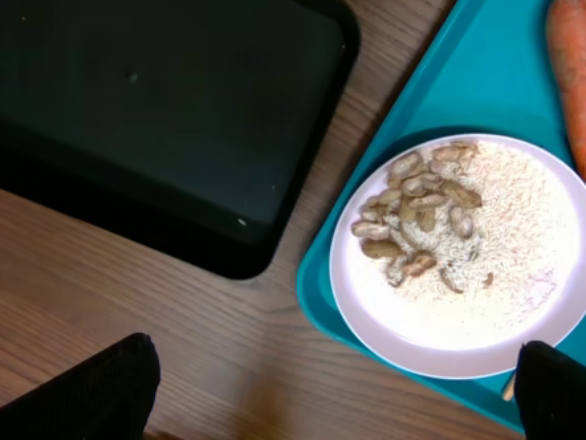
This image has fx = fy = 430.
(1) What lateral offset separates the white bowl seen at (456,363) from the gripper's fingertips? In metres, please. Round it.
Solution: Right 0.09 m.
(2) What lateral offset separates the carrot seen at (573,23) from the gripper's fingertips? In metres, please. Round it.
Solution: Right 0.13 m.
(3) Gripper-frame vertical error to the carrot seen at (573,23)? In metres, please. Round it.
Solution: Up 0.06 m.
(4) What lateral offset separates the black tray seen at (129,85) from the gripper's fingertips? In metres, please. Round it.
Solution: Left 0.14 m.
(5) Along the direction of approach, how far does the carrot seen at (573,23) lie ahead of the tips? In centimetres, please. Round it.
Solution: 19 cm.
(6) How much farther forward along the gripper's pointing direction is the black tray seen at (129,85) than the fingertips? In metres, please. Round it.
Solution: 0.22 m.
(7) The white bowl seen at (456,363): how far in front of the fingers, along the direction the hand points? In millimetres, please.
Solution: 170 mm.
